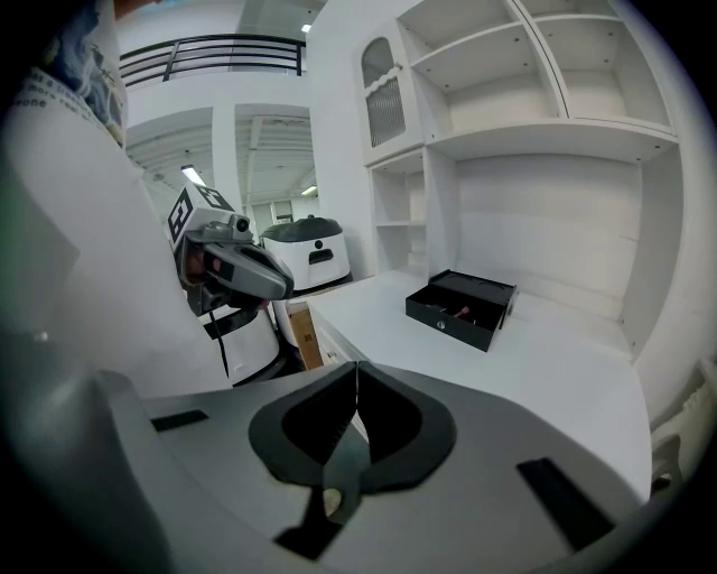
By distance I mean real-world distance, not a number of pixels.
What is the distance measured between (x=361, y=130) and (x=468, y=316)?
820 millimetres

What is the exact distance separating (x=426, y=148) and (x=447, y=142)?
68 mm

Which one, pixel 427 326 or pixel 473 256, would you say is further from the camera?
pixel 473 256

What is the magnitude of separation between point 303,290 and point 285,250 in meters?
0.263

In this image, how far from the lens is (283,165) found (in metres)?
3.013

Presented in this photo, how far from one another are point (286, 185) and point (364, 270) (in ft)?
12.636

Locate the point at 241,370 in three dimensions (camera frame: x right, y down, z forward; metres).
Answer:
(-0.715, 0.509, 0.831)

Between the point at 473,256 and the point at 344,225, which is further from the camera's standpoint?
the point at 344,225

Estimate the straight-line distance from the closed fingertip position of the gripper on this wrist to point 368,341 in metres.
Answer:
0.299

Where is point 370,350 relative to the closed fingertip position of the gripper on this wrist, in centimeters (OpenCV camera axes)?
(2.7, 9.1, 25.7)

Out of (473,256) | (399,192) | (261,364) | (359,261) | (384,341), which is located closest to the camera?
(384,341)

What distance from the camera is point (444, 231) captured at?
1.879 ft

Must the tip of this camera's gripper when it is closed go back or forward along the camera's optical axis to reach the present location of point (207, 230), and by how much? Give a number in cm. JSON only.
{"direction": "forward", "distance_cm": 4.0}

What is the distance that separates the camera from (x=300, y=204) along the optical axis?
3741 mm

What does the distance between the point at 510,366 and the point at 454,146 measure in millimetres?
621

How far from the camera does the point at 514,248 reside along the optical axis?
488 mm

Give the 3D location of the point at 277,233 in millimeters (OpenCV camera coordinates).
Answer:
(-501, -309, 934)

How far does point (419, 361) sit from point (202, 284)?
0.383 metres

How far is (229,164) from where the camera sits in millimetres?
1096

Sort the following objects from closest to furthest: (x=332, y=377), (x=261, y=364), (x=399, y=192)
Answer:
(x=332, y=377) → (x=399, y=192) → (x=261, y=364)

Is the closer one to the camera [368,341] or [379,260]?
[368,341]

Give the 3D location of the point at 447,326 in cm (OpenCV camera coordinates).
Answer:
(20.4, 9.8, 37.0)

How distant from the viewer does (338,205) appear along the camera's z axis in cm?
130.2

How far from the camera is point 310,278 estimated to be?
3.308ft

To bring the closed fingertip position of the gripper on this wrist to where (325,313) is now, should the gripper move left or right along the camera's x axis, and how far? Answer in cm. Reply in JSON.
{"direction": "left", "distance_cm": 10.7}

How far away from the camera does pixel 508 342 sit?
1.027 ft

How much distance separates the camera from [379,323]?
1.499 feet
